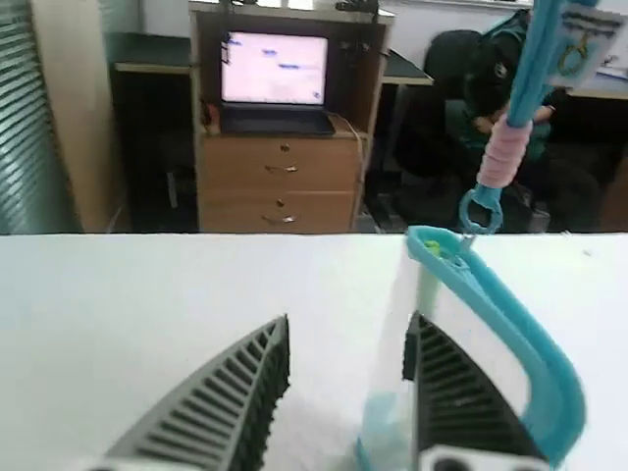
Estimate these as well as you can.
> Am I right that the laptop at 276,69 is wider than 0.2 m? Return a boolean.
true
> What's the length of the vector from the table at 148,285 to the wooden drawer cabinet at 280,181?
0.9 m
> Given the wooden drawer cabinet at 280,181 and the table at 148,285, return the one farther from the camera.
the wooden drawer cabinet
